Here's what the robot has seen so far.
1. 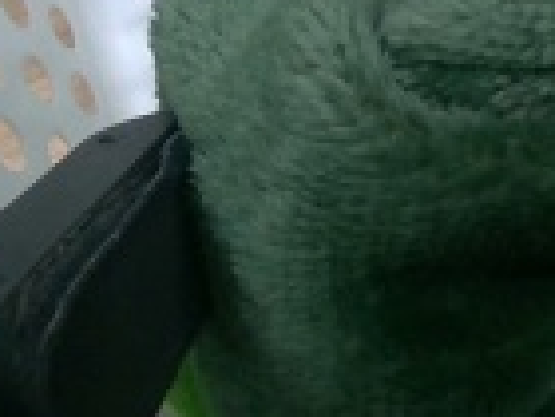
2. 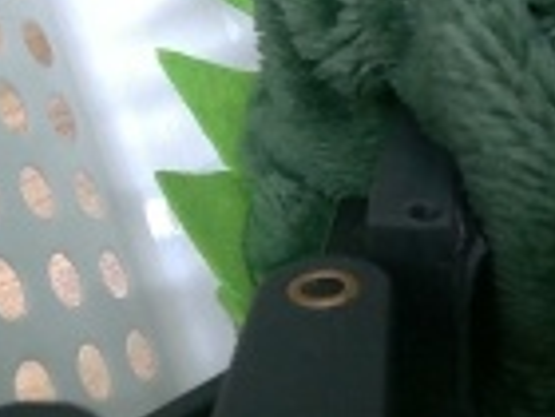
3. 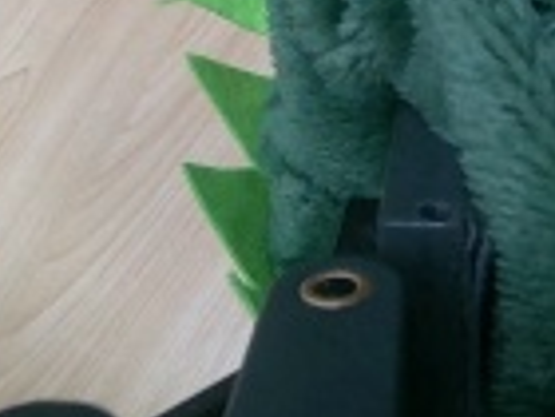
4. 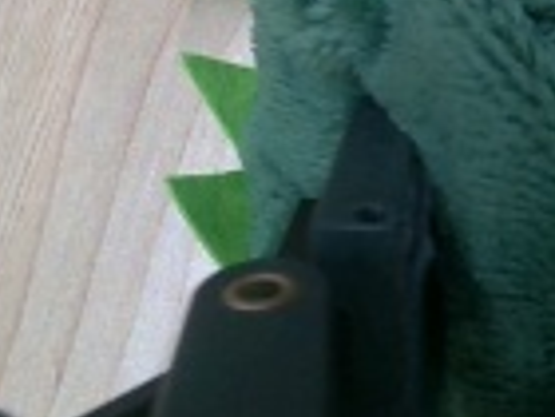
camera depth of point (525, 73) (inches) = 2.9
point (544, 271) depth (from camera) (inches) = 3.1
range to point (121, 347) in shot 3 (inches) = 12.8
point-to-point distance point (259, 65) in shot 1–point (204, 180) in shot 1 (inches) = 0.6
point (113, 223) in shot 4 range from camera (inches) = 7.1
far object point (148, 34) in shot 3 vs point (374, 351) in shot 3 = point (148, 34) in shot 3
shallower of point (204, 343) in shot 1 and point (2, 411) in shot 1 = point (2, 411) in shot 1
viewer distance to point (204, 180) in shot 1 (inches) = 3.4
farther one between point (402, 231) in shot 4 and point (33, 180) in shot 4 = point (33, 180) in shot 4
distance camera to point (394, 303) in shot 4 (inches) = 3.0
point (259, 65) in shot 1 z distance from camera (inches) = 3.0
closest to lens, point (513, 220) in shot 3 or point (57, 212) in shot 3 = point (513, 220) in shot 3
